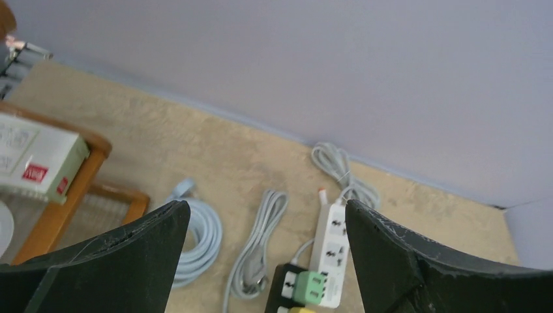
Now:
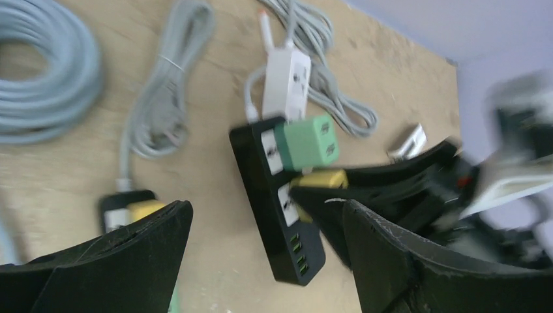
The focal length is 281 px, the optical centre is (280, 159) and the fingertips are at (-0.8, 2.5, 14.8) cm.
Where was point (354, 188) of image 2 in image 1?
out of view
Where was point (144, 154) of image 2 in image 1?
[237, 296]
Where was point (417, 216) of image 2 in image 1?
out of view
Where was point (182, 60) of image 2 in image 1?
[266, 228]
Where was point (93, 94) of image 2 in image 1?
[215, 256]
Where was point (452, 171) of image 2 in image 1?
out of view
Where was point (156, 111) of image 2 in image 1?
[248, 265]
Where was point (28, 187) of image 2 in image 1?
out of view
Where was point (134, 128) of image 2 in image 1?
[234, 277]
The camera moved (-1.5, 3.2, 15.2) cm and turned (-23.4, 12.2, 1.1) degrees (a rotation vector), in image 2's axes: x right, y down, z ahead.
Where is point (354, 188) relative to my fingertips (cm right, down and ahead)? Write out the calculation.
In image 1: out of view, so can't triangulate
Estimated depth ≈ 20.5 cm
Right of the camera = (x - centre x) × depth / focal length = (354 - 280) × 20.5 / 281 = 5.4 cm
Down from the camera = (y - centre y) × depth / focal length = (188 - 159) × 20.5 / 281 = 2.1 cm
Offset = (right, down, depth) - fingertips = (5.4, 2.1, 20.5) - (-0.8, 2.5, 14.8) = (6.2, -0.4, 5.7) cm
Between the fingers? no
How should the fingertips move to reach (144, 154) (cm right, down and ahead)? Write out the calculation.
In image 1: (237, 296)
Lens distortion: small
Corrected for the turn = (237, 296) rotated by (23.4, -12.2, -1.1) degrees = (182, 176)
Parallax in x = 182 - 144 = 38 px
Pixels from centre = 182 - 280 = -98 px
Depth = (focal length × move right - pixels from centre × move ahead) / parallax = (281 × (-1.5) - (-98) × 15.2) / 38 = (-421.5 - (-1489.6)) / 38 = 1068.1 / 38 = 28.1 cm
Right of the camera ≈ -13.8 cm
Down from the camera ≈ -0.4 cm
Offset = (right, down, depth) - fingertips = (-13.8, -0.4, 28.1) - (-0.8, 2.5, 14.8) = (-13.0, -2.9, 13.3) cm
Between the fingers? no
